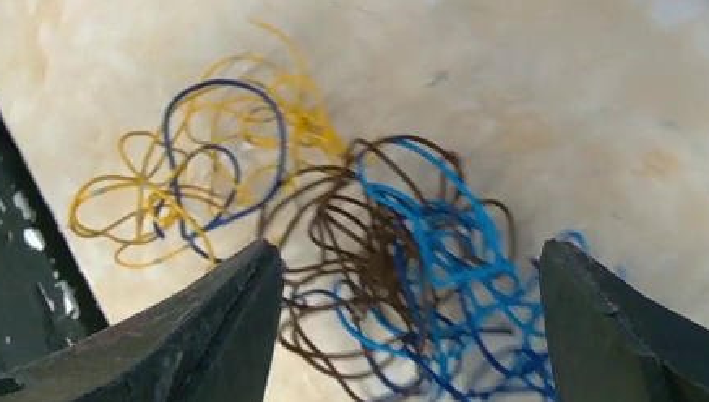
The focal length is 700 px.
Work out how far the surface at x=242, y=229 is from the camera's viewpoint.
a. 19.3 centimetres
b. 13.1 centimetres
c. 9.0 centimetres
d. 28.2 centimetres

d. 28.2 centimetres

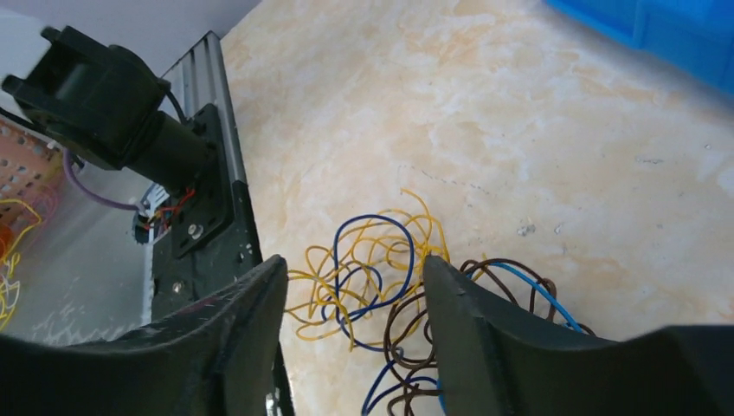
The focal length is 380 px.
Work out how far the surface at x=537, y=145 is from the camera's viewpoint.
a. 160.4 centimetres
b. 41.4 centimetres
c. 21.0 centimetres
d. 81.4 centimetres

c. 21.0 centimetres

